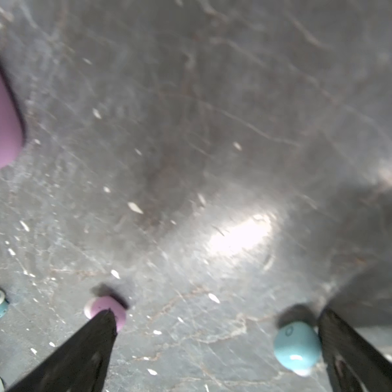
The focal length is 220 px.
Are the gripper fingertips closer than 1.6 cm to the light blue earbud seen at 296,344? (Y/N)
N.
